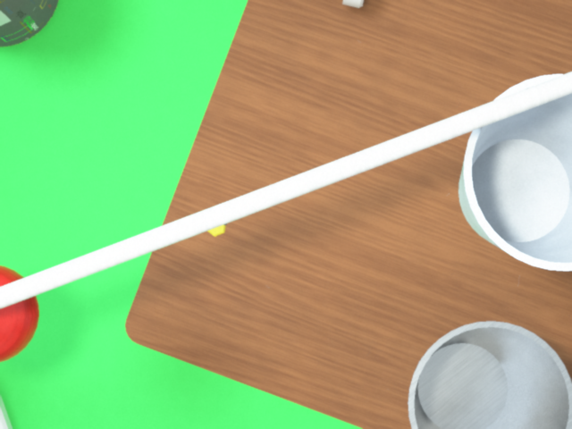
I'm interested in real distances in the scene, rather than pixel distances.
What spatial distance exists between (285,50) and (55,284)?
0.27 metres

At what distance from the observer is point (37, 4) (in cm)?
57.2

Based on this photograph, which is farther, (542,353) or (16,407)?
(16,407)

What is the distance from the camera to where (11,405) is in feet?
1.94

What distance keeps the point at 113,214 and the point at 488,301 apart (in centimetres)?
22.9

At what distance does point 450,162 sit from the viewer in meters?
0.60

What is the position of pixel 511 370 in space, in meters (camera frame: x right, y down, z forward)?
(0.129, 0.089, 0.573)

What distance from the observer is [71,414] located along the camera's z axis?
589mm

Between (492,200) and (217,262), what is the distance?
0.18 metres

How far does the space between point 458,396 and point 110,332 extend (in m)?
0.21

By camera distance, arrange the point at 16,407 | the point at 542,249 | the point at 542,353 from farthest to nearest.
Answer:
the point at 16,407, the point at 542,353, the point at 542,249

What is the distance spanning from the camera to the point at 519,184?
48.6 cm

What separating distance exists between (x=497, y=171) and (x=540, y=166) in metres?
0.02

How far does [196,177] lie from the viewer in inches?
23.58

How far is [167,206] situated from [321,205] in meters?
0.09

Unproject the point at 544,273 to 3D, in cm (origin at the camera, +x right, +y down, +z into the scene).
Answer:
(15.4, 3.5, 59.4)

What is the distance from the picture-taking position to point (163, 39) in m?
0.61

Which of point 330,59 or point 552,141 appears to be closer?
point 552,141

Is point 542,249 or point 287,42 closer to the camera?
point 542,249

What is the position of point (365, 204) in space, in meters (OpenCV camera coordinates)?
(0.048, -0.006, 0.598)

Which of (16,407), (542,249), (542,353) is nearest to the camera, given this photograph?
(542,249)

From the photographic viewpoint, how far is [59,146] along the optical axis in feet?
1.97

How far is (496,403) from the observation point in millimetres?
585
